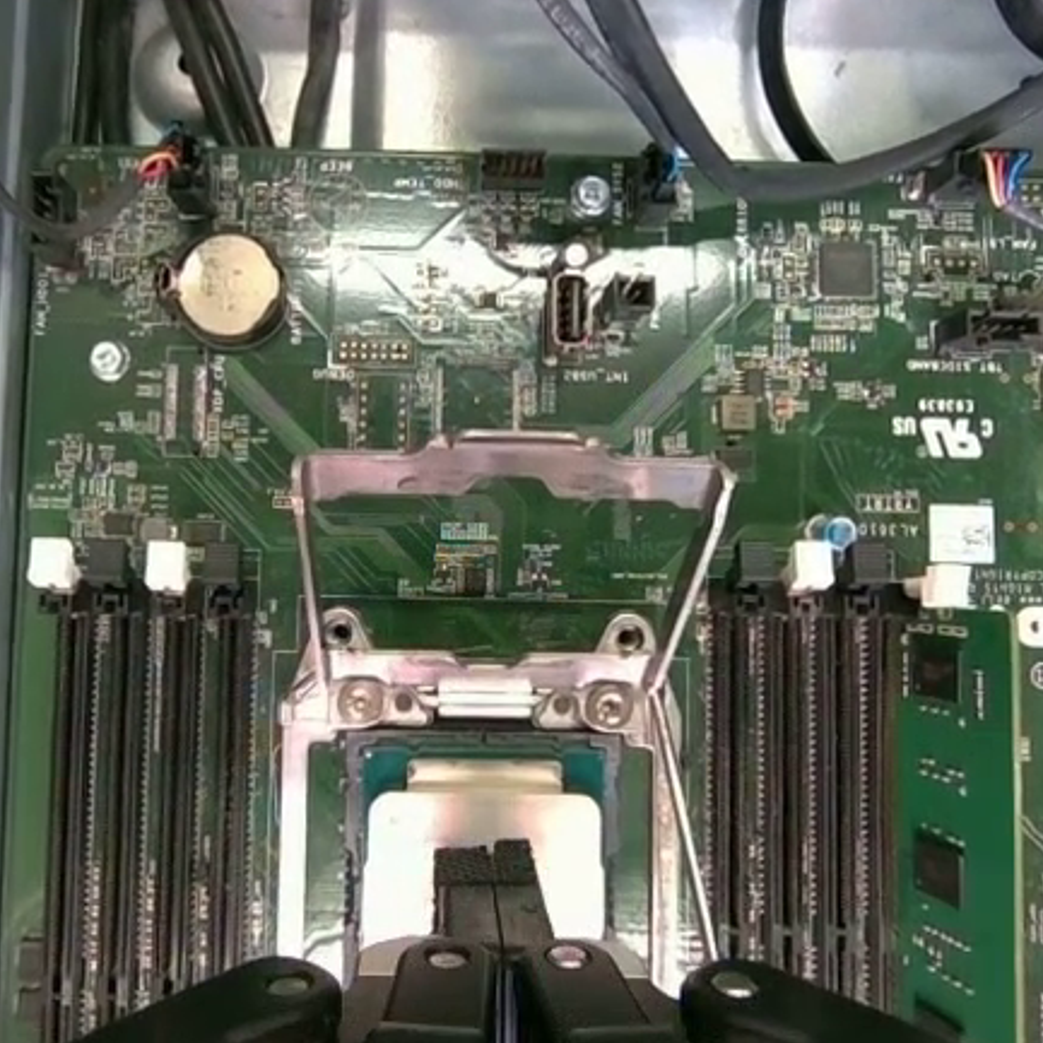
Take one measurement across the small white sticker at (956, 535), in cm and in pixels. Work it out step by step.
Actual size ≈ 1.3 cm
Opposite edges: (931, 537), (994, 534)
Apparent size = √((994 − 931)² + (537 − 534)²) = 63 px
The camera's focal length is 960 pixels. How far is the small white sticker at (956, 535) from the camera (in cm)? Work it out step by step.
Depth = focal length × actual size ÷ apparent size = 960 × 1.3 ÷ 63 = 19.8 cm
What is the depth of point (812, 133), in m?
0.20
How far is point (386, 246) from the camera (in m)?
0.19
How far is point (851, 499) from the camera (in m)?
0.19
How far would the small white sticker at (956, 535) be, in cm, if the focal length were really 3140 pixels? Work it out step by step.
Depth = focal length × actual size ÷ apparent size = 3140 × 1.3 ÷ 63 = 64.8 cm
